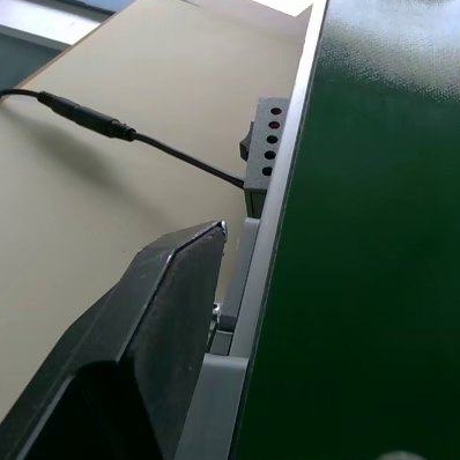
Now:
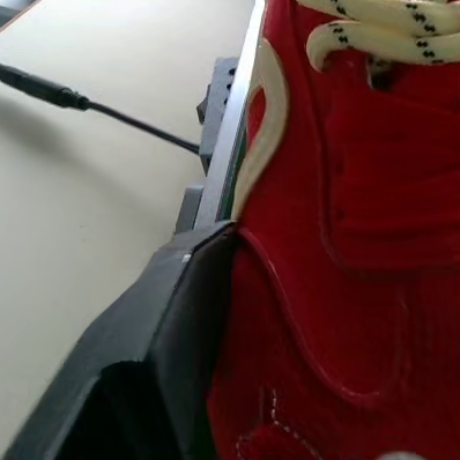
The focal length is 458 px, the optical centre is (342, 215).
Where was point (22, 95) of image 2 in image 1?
[73, 124]
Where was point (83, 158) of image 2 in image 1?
[131, 188]
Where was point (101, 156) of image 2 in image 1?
[147, 186]
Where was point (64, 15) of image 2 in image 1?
[112, 51]
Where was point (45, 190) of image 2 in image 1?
[94, 216]
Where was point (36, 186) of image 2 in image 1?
[86, 213]
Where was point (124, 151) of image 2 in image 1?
[169, 182]
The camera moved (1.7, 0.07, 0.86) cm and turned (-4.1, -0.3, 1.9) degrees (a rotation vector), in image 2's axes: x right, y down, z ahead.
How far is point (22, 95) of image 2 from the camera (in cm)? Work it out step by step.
In image 1: (73, 124)
Lens distortion: too large to triangulate
Estimated depth ≈ 21.8 cm
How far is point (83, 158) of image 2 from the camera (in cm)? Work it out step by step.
In image 1: (131, 188)
Lens distortion: small
Without the rotation = (131, 188) rotated by (4.1, 0.3, -1.9) degrees = (131, 162)
Shift in x = 131 - 83 = 48 px
Pixels from centre = 131 - 342 = -211 px
Depth = (focal length × move right - pixels from centre × move ahead) / shift = (458 × 1.7 - (-211) × 0.86) / 48 = (778.6 - (-181.46)) / 48 = 960.06 / 48 = 20.0 cm
